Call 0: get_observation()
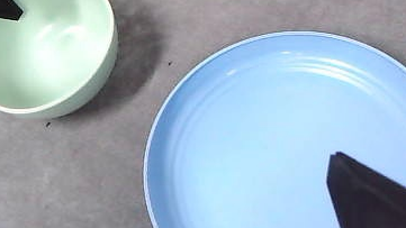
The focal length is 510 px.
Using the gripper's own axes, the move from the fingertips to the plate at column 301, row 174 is 0.109m right, 0.134m down and 0.188m forward.
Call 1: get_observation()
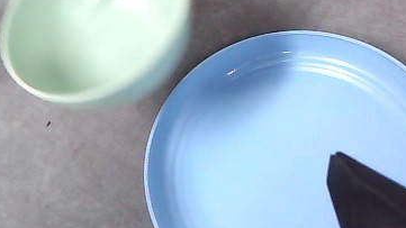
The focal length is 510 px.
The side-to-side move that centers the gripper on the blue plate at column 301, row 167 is 0.109m right.
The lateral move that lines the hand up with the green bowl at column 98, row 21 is 0.036m left.
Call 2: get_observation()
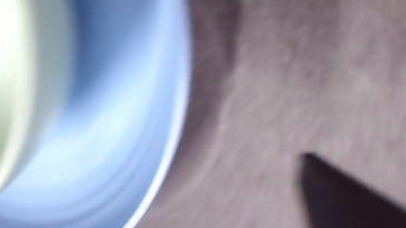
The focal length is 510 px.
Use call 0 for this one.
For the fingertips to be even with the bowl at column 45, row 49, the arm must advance 0.353m.
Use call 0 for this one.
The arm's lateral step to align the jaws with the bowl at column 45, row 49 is 0.093m left.
